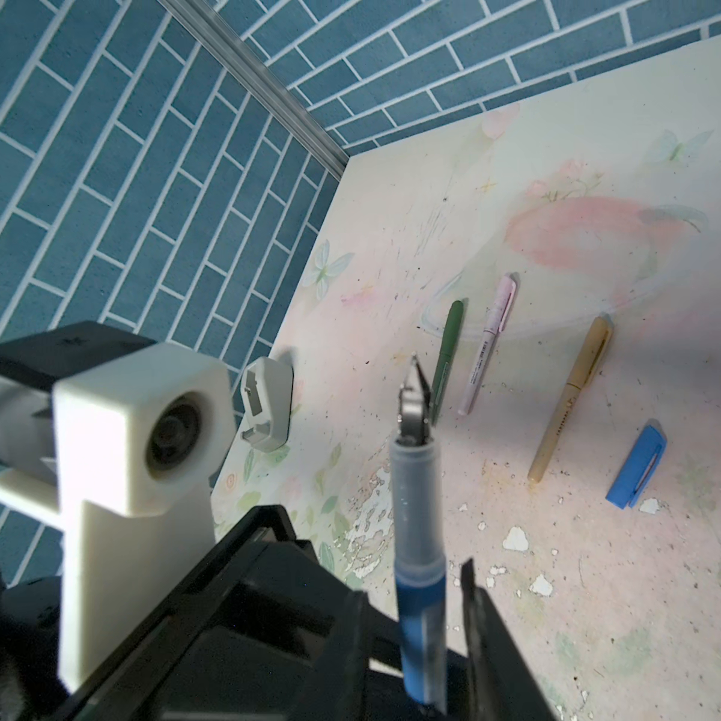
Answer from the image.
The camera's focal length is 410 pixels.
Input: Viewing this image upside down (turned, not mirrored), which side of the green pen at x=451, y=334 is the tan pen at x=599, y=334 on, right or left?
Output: left
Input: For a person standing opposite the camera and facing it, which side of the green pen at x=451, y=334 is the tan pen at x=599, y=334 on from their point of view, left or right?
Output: left
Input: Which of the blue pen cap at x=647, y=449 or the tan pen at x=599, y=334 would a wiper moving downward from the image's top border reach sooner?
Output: the tan pen
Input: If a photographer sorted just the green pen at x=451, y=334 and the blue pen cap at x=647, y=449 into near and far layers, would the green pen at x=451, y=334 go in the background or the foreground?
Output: the background
